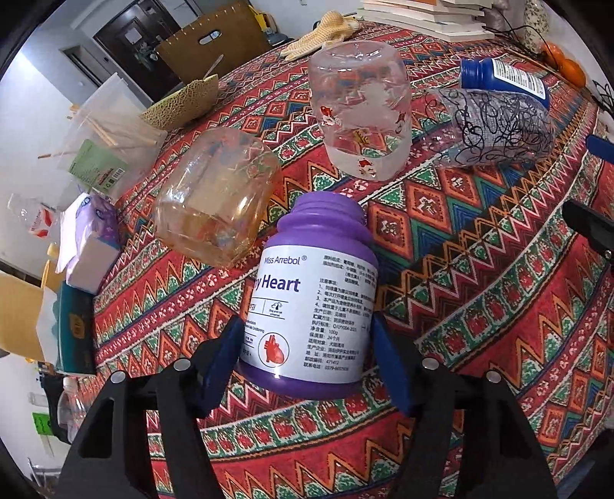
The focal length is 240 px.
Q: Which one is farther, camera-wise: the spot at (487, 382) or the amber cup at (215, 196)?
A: the amber cup at (215, 196)
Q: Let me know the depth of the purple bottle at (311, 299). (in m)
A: 0.094m
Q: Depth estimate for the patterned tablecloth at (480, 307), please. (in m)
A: 0.117m
